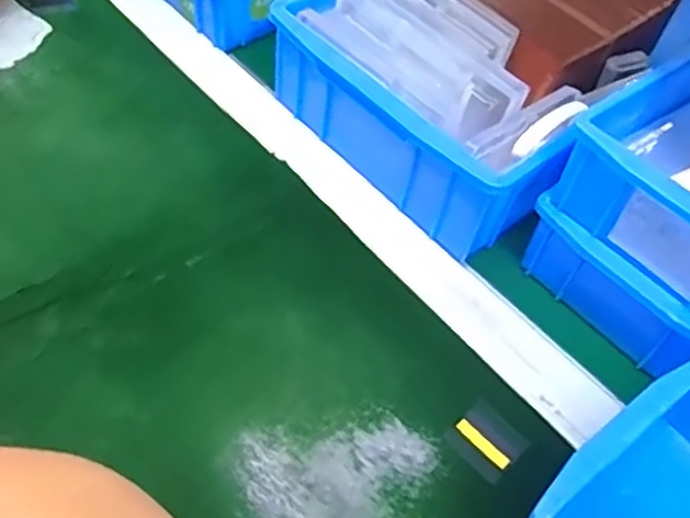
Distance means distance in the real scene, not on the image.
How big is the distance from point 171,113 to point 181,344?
0.622ft

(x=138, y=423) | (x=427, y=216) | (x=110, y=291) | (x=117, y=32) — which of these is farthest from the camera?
(x=117, y=32)

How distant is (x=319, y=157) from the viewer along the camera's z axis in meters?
0.500

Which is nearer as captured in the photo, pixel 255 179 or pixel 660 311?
pixel 660 311

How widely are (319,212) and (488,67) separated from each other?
5.52 inches

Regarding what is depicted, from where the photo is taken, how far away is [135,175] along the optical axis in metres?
0.465

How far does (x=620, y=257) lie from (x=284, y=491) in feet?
0.695

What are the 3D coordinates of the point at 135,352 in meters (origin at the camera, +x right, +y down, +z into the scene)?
(-0.116, 0.051, 0.387)

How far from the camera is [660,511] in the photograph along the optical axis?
0.371 metres

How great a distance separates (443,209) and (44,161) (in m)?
0.257

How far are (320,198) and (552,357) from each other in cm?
17.1

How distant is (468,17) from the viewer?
0.478m

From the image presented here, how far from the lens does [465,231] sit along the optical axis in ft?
1.427

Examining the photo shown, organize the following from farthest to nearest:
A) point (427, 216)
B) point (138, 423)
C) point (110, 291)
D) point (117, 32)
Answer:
point (117, 32) > point (427, 216) > point (110, 291) > point (138, 423)

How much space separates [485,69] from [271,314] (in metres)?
0.204

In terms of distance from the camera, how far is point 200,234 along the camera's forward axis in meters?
0.445

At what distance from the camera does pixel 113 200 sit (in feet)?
1.468

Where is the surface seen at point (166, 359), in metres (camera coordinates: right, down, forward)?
(-0.099, 0.054, 0.388)

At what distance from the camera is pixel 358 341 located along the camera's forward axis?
412 millimetres

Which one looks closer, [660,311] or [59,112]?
[660,311]

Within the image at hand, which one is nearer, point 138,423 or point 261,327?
point 138,423

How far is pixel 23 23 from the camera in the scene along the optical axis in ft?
1.817

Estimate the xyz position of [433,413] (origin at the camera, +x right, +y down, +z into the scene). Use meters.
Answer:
(0.045, 0.081, 0.393)
